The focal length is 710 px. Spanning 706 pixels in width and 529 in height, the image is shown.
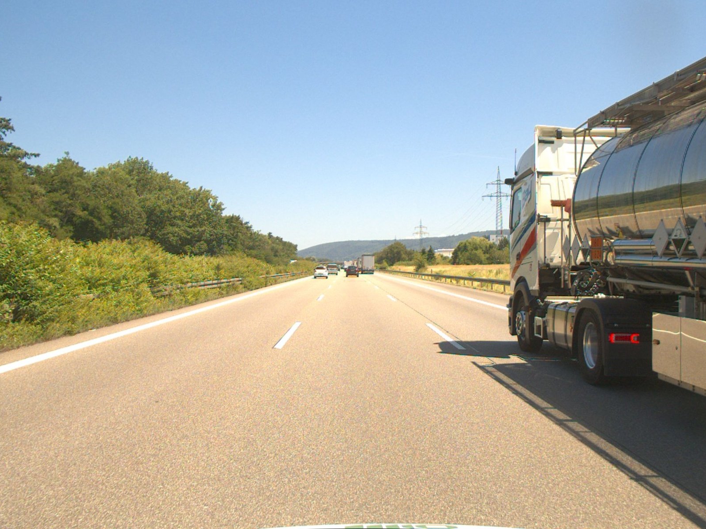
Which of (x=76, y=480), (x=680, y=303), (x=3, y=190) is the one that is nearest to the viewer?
(x=76, y=480)

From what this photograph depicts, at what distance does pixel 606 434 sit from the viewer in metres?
6.62

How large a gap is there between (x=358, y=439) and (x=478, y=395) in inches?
102

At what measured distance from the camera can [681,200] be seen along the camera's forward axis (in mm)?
7367

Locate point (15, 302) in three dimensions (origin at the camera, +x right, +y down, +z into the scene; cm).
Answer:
(-625, 68, 1330)

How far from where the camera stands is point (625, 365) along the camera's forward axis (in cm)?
822

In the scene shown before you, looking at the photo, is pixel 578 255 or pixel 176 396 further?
pixel 578 255

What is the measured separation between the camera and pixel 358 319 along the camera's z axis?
68.5ft

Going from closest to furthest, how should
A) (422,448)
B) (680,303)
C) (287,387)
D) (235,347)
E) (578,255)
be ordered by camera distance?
(422,448), (680,303), (287,387), (578,255), (235,347)

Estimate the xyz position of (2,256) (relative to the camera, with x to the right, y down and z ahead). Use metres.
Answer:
(-6.44, -0.13, 13.19)

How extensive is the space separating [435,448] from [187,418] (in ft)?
8.81

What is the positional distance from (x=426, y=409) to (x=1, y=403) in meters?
4.65

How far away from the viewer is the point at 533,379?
32.4ft

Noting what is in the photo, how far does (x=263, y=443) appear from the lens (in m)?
6.21

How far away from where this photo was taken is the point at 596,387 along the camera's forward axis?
9.22m

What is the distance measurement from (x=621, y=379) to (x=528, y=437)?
2.62 meters

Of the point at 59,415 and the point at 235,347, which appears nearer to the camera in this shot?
the point at 59,415

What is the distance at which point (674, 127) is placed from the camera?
29.5ft

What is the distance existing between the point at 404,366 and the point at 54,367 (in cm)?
528

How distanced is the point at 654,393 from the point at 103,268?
48.1 ft

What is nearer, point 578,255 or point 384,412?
point 384,412

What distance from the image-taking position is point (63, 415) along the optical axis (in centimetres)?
737

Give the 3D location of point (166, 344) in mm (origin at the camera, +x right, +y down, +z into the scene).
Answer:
(-3644, 1482, 13951)
